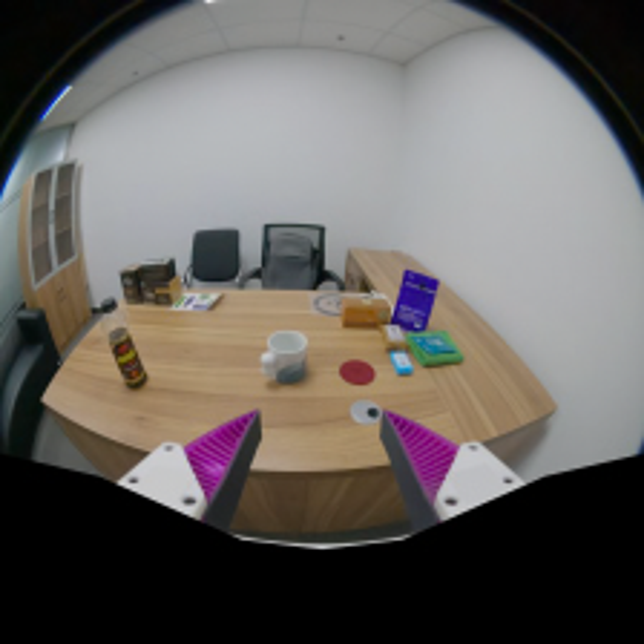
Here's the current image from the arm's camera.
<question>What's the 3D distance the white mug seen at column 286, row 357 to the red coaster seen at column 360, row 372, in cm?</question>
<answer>20.6</answer>
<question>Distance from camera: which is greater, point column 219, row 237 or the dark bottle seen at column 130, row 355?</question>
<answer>point column 219, row 237</answer>
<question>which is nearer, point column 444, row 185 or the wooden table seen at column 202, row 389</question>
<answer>wooden table seen at column 202, row 389</answer>
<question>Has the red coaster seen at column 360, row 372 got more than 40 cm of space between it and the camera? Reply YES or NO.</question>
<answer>YES</answer>
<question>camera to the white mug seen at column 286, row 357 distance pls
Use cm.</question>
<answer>52.7</answer>
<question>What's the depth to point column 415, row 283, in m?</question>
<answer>0.762</answer>
